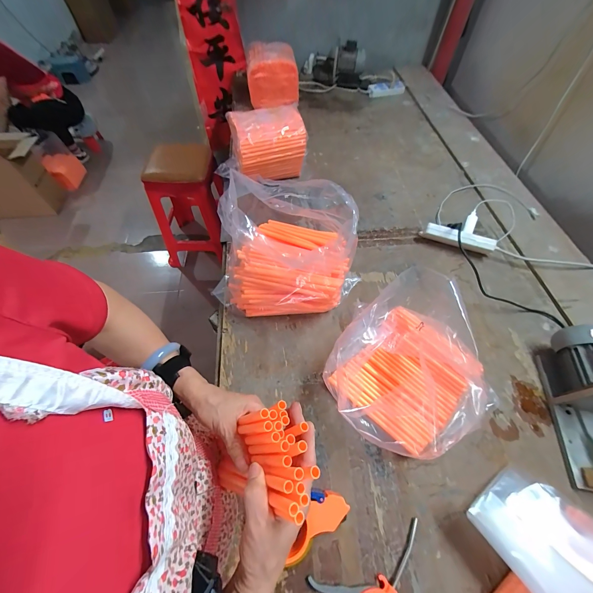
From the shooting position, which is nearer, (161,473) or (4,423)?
(4,423)

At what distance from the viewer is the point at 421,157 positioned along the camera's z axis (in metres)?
1.00

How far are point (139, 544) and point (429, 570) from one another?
1.603ft

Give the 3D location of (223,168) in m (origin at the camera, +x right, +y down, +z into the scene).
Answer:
(-0.256, -0.448, 0.952)

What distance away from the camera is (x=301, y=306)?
1.992ft

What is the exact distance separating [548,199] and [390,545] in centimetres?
113.9

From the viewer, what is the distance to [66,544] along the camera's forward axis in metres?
0.15

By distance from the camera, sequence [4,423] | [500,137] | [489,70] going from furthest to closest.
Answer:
[489,70], [500,137], [4,423]

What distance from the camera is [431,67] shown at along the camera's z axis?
1303 mm

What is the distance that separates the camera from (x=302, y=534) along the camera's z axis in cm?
41.0

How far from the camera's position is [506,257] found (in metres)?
0.77

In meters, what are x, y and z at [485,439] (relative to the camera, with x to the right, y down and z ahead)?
(0.369, 0.280, 0.531)

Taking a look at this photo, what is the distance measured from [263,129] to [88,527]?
894mm

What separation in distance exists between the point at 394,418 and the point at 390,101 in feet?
4.30

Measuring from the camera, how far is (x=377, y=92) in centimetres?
122.3

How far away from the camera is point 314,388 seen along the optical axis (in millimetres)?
579

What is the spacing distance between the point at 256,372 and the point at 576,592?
22.25 inches

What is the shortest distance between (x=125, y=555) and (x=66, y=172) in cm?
281.9

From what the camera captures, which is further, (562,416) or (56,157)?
(56,157)

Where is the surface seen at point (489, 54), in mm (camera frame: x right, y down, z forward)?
(852, -1070, 1203)

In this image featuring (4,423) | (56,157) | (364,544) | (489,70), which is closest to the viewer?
(4,423)

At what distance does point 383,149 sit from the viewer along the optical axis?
104.7 centimetres

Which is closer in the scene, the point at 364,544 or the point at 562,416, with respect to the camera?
the point at 364,544
